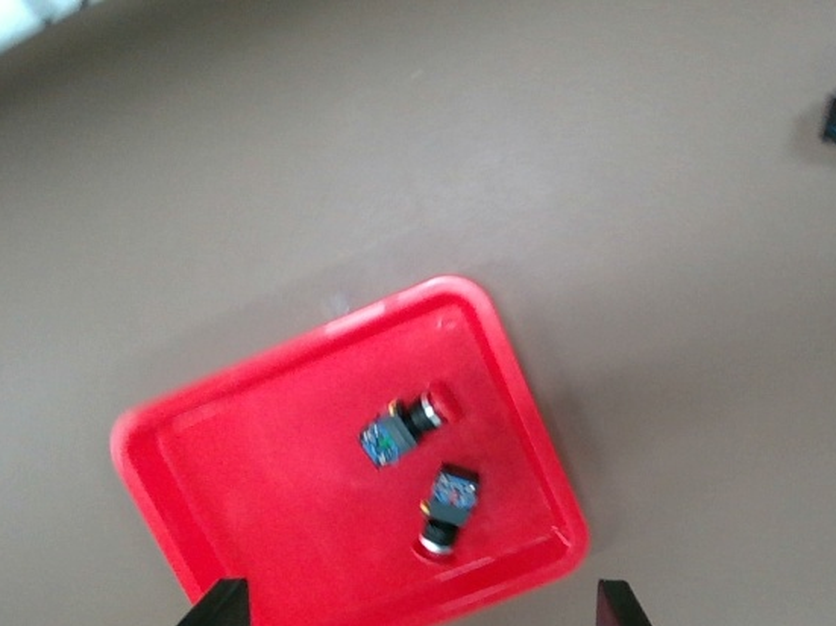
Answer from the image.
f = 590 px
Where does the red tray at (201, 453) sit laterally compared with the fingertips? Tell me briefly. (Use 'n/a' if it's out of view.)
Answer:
From here, 0.213 meters to the left.
